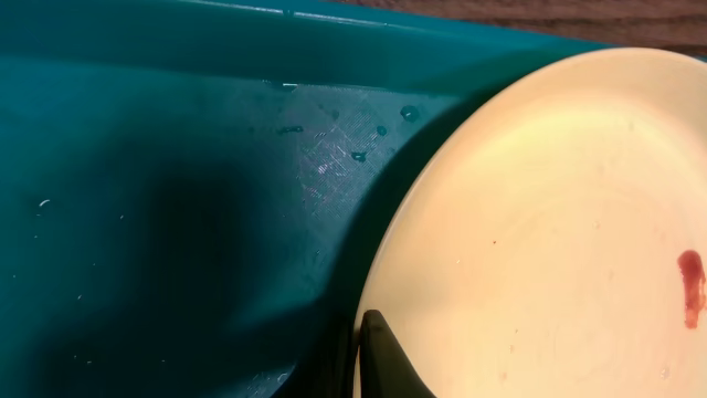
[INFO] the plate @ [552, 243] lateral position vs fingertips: Right 6.7cm
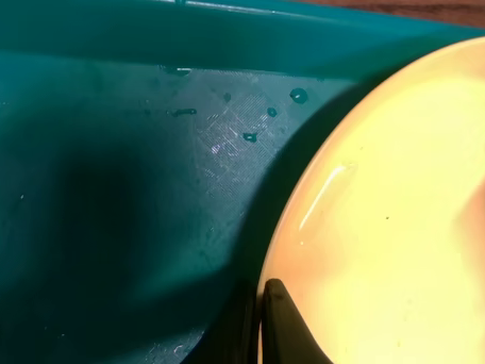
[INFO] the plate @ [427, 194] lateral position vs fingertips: Right 5.9cm
